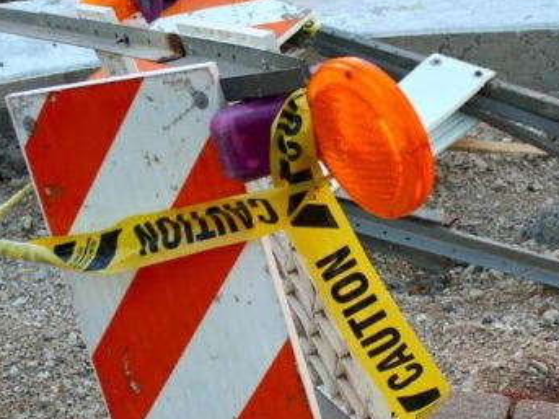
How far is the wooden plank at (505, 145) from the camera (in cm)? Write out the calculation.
Edge pixels: (454, 143), (546, 153)
Physical size ≈ 32.0 cm
Size in pixels = sqrt((546 - 454)^2 + (153 - 143)^2) = 93 px
Focal length ≈ 1490 px
Distance = focal length * physical size / size in pixels = 1490 * 32.0 / 93 = 512.7 cm
